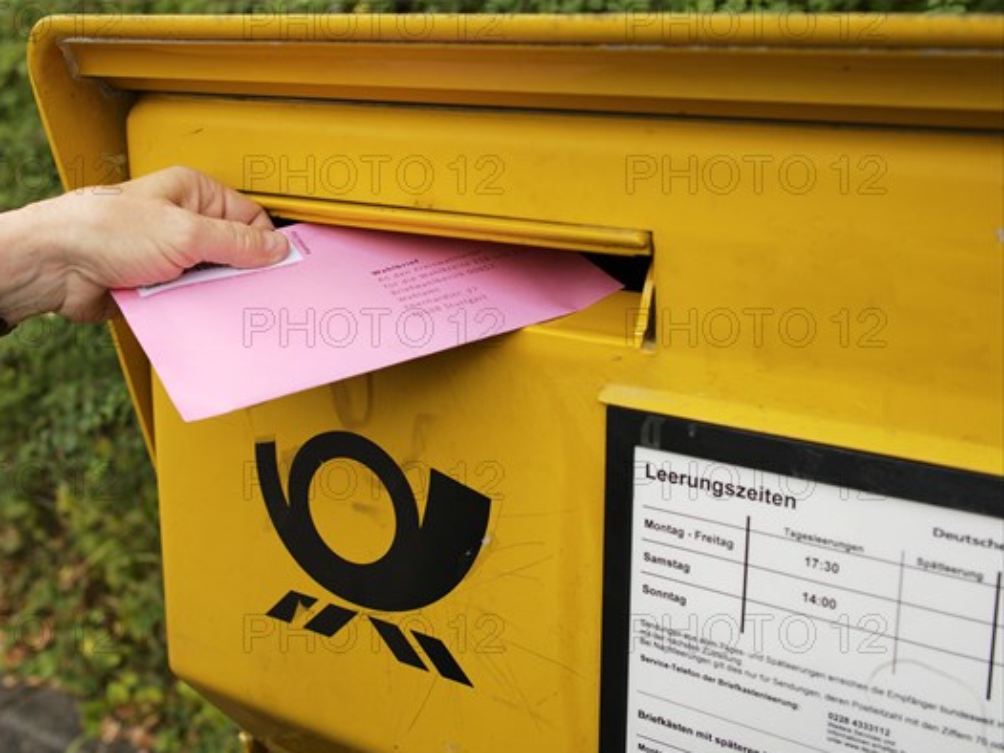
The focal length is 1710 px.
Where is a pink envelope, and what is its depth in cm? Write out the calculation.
Location: (343, 312)
Opposite edges: (144, 346), (611, 278)
Size in pixels = sqrt((611 - 144)**2 + (346 - 278)**2) = 472 px
True size ~ 20.0 cm
Depth = focal length * true size / size in pixels = 1710 * 20.0 / 472 = 72.5 cm
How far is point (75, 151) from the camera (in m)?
0.817
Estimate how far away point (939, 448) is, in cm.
61.7
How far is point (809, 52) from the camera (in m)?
0.605
